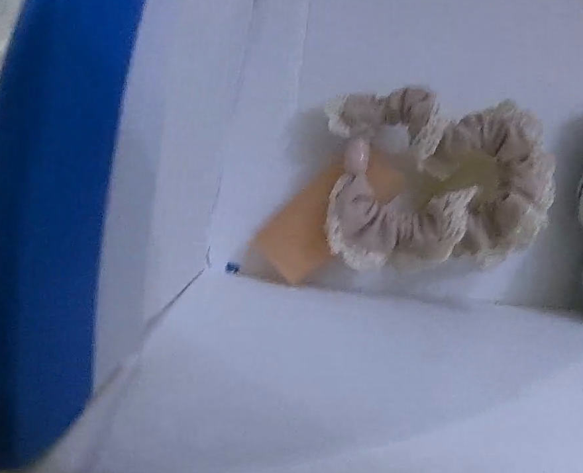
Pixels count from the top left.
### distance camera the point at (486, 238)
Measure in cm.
11.7

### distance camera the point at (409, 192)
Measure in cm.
12.4

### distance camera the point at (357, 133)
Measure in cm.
12.5

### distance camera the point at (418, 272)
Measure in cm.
13.8

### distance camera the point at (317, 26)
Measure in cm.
13.9

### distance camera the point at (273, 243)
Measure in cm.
13.0

